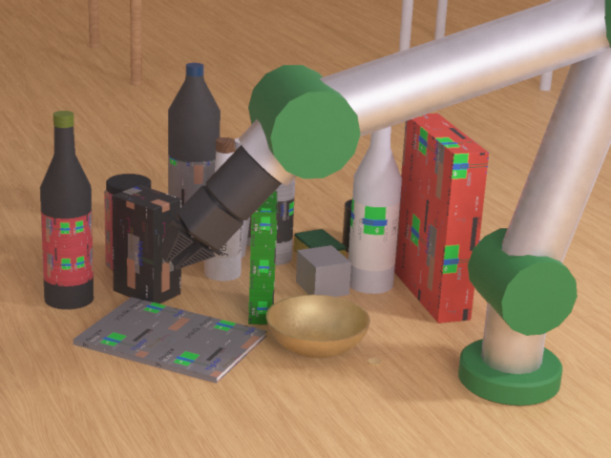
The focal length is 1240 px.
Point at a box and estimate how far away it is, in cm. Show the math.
Pixel: (439, 215)
Endpoints: (432, 317), (448, 121)
Size in pixels = sqrt((448 - 432)**2 + (317 - 121)**2) = 197 px
Real size ~ 30.6 cm
Depth = focal length * real size / size in pixels = 1240 * 30.6 / 197 = 192.6 cm
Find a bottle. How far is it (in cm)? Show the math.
Pixel: (374, 218)
Endpoints: (351, 208), (398, 211)
Size in pixels = sqrt((398 - 351)**2 + (211 - 208)**2) = 47 px
Real size ~ 7.4 cm
Depth = focal length * real size / size in pixels = 1240 * 7.4 / 47 = 195.2 cm
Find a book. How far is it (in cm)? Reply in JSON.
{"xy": [172, 339], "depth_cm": 179.6}
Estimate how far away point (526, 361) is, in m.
1.688
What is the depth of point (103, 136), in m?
2.655
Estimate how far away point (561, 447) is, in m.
1.589
